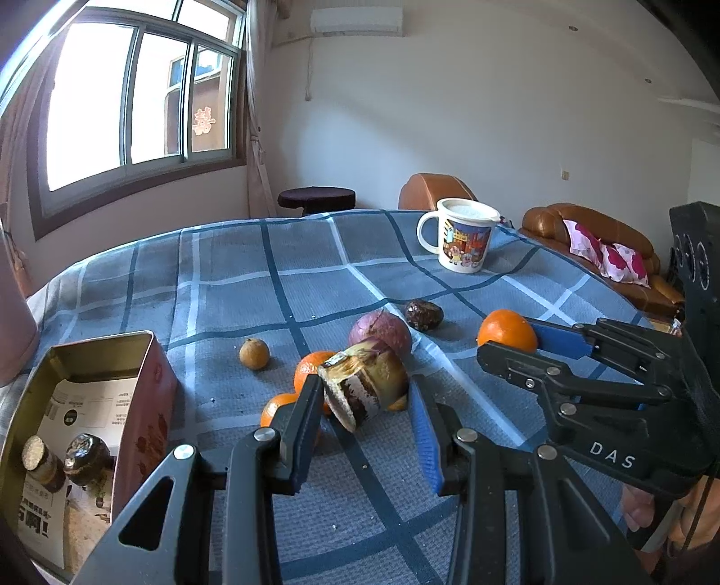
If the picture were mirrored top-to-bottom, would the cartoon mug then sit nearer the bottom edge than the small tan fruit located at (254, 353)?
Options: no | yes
yes
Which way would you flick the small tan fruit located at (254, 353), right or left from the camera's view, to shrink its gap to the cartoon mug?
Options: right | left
right
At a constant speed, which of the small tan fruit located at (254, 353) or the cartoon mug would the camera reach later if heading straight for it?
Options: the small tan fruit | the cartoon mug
the cartoon mug
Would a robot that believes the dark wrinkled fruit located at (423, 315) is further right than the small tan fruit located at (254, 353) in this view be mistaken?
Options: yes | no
no
